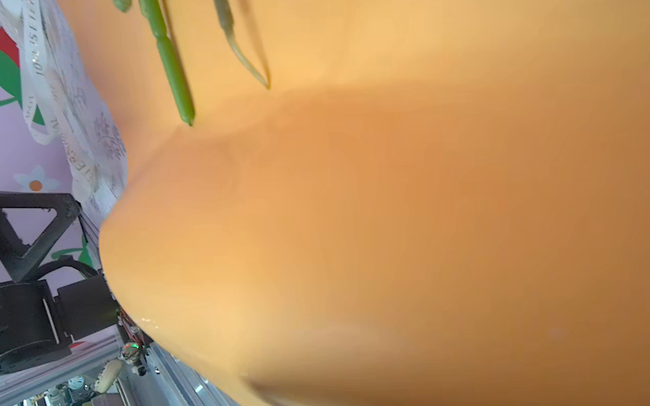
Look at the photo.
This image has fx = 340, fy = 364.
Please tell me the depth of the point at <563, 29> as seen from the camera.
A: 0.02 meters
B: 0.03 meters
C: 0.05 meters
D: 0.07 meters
C
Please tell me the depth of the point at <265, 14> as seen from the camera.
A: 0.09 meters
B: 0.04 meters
A
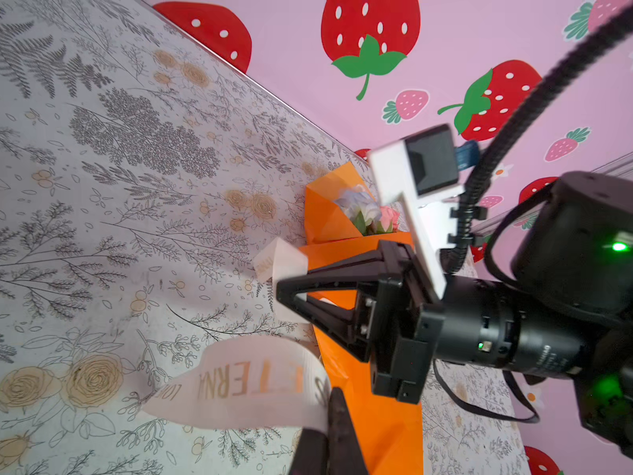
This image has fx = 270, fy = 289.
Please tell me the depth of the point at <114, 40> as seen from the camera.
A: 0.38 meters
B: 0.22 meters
A
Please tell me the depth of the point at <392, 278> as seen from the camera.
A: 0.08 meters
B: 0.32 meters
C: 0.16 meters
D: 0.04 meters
C
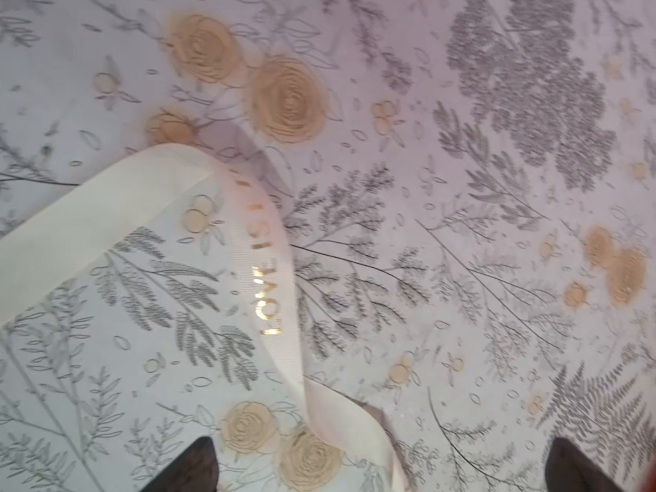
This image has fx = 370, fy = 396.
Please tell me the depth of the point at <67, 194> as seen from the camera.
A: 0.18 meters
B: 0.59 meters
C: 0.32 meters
A
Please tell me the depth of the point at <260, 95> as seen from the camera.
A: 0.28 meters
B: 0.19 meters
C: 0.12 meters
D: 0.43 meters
B
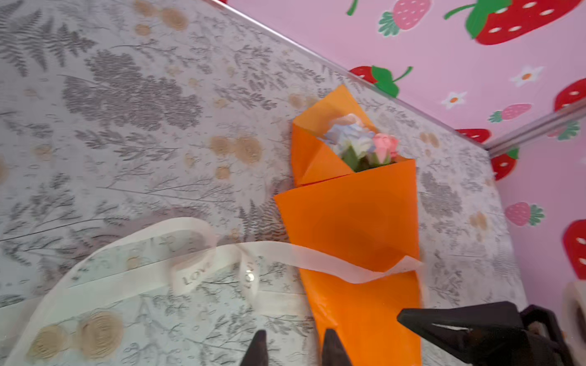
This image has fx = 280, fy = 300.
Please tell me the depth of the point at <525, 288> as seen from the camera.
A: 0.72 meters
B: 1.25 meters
A
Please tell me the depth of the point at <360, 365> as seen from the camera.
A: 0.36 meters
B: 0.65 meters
A
